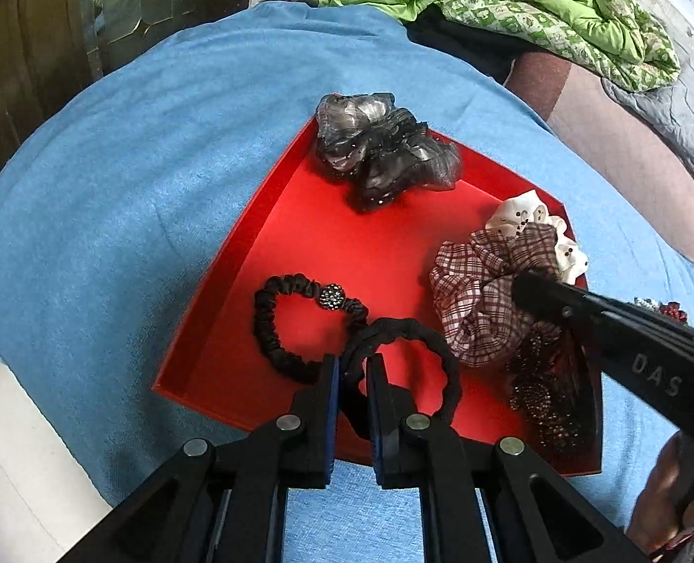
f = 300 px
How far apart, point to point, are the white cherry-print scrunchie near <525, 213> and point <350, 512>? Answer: Estimated: 22.1 cm.
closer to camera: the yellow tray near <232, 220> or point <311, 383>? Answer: I don't see the yellow tray anywhere in the frame.
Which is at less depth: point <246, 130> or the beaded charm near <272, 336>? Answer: It's the beaded charm near <272, 336>.
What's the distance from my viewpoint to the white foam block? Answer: I'd need a view that shows the white foam block, and this one doesn't.
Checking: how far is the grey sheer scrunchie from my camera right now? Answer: About 17.2 cm.
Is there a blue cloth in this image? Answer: yes
